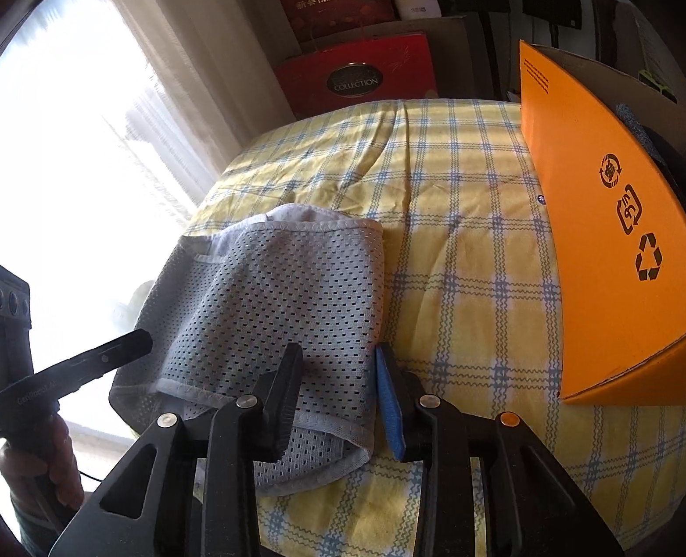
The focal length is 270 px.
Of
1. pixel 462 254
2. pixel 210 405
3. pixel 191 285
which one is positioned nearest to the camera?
pixel 210 405

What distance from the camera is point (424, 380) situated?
11.3 centimetres

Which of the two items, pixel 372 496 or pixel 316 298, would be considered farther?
pixel 316 298

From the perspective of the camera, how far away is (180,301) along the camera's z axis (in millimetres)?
177

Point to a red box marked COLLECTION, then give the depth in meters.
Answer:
(357,81), 0.432 meters

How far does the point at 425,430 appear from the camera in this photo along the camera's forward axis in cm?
6.5

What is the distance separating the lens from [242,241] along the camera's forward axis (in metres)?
0.156

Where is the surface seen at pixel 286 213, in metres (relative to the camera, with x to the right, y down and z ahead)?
(-0.037, -0.043, 0.171)

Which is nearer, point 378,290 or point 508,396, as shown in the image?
point 508,396

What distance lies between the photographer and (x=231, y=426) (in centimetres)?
6.2

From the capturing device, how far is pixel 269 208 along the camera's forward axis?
222 mm

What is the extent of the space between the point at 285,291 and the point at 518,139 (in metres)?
0.235

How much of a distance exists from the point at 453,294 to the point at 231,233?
16.7 centimetres

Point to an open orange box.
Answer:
(598, 237)

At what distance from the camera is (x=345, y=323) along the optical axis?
123 mm

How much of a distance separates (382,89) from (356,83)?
0.052 meters

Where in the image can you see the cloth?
(278, 289)

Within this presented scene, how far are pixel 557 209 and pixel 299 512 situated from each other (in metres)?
0.209

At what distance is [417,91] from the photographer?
425mm

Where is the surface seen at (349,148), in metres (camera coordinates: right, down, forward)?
(0.006, -0.121, 0.233)
